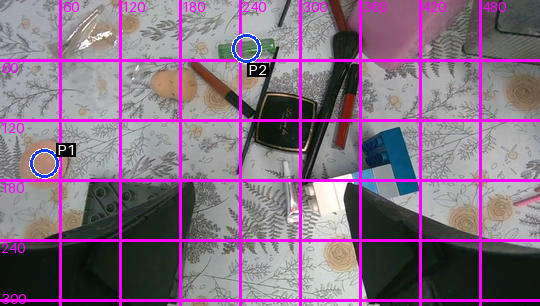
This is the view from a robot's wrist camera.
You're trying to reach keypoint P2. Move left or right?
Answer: left
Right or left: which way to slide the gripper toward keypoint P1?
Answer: left
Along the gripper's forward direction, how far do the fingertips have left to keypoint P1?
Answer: approx. 5.0 in
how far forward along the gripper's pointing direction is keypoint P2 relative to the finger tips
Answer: approx. 9.0 in
